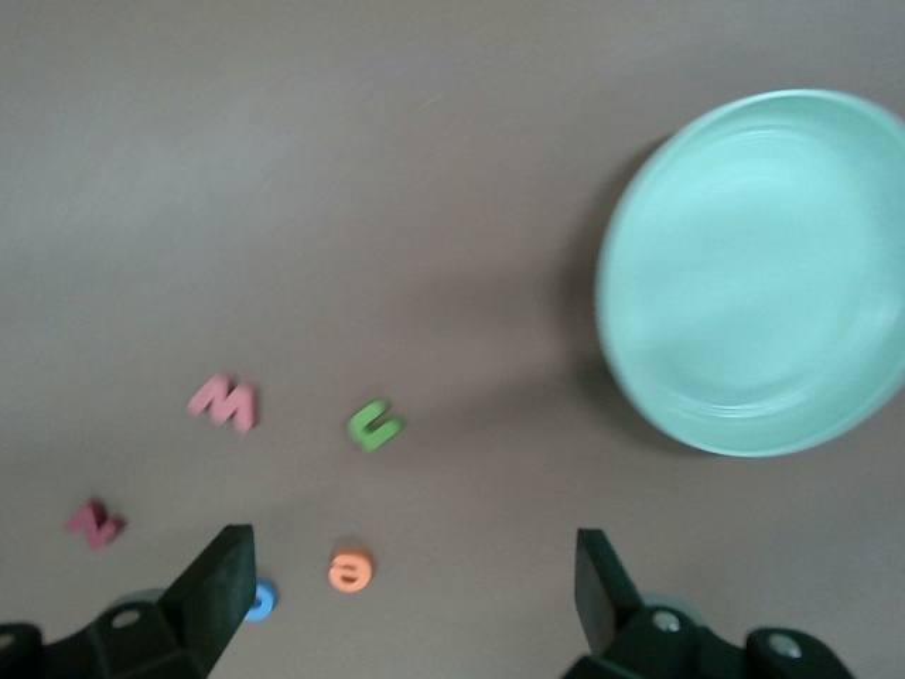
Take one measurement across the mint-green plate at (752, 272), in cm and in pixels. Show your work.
True size ≈ 19.9 cm
Edges: (750, 98), (750, 456)
Size in pixels = 456 - 98 = 358 px
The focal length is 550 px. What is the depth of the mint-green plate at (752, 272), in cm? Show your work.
Distance from the camera = focal length × true size / size in pixels = 550 × 19.9 / 358 = 30.6 cm
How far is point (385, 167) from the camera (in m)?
0.29
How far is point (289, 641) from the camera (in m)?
0.35
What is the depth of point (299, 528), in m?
0.33
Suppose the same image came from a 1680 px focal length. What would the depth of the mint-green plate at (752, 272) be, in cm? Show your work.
Distance from the camera = focal length × true size / size in pixels = 1680 × 19.9 / 358 = 93.4 cm
